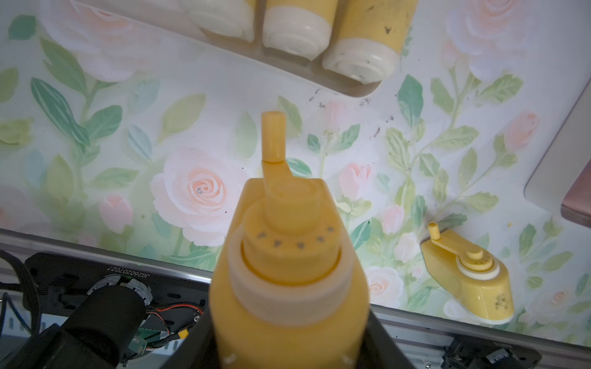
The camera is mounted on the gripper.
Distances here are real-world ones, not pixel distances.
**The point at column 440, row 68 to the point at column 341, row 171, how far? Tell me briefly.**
About 15.3cm apart.

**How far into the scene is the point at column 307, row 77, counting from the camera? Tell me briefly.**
The point at column 307, row 77 sits about 21.5cm away.

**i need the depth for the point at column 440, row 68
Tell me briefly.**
That's 23.2cm.

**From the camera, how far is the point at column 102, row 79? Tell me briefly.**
Roughly 19.7cm from the viewpoint.

